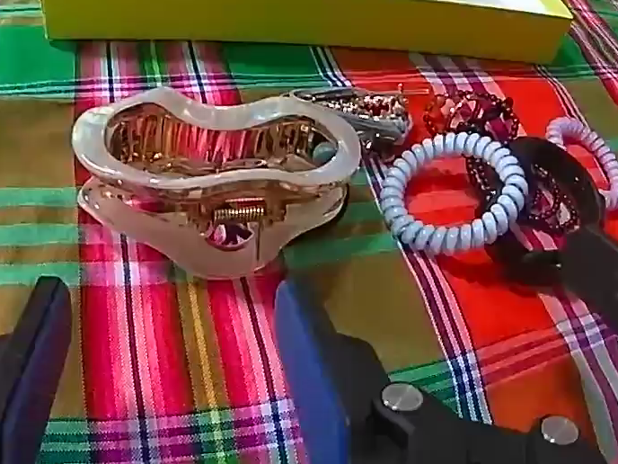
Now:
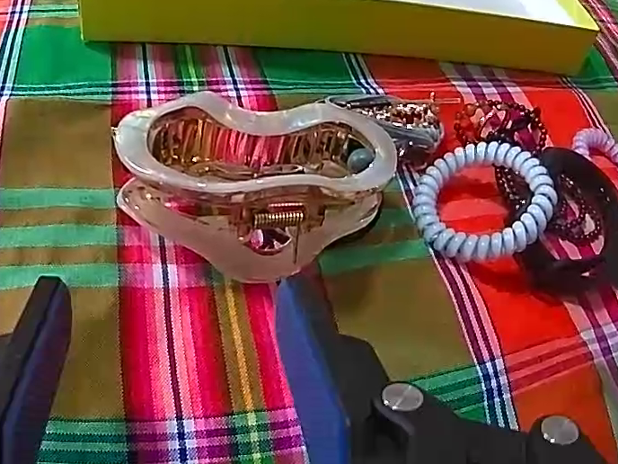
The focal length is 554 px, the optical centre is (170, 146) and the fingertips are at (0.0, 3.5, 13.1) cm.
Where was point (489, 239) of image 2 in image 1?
[458, 231]
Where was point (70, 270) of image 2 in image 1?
[32, 269]
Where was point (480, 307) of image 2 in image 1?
[450, 300]
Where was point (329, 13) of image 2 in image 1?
[297, 6]
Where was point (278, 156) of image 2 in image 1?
[241, 151]
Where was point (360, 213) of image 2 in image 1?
[324, 207]
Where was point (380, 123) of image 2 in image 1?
[345, 116]
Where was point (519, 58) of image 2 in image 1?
[492, 47]
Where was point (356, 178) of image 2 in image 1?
[318, 172]
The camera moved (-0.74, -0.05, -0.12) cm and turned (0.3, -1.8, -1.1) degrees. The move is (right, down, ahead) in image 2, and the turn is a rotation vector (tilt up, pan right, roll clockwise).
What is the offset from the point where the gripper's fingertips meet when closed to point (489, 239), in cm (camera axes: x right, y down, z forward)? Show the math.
In image 1: (458, 231)
Lens distortion: too large to triangulate
Depth by eye ≈ 16.4 cm
Right of the camera ≈ 10.8 cm
Down from the camera ≈ 3.1 cm
From the fingertips = (right, down, depth) - fingertips = (10.8, 3.1, 16.4) - (0.0, 3.5, 13.1) = (10.8, -0.4, 3.3) cm
Between the fingers? no
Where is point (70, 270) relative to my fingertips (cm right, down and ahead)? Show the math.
In image 1: (32, 269)
Lens distortion: too large to triangulate
Depth by eye ≈ 17.3 cm
Right of the camera = (x - centre x) * depth / focal length = (70 - 170) * 17.3 / 554 = -3.1 cm
Down from the camera = (y - centre y) * depth / focal length = (270 - 146) * 17.3 / 554 = 3.9 cm
From the fingertips = (right, down, depth) - fingertips = (-3.1, 3.9, 17.3) - (0.0, 3.5, 13.1) = (-3.1, 0.4, 4.2) cm
Between the fingers? no
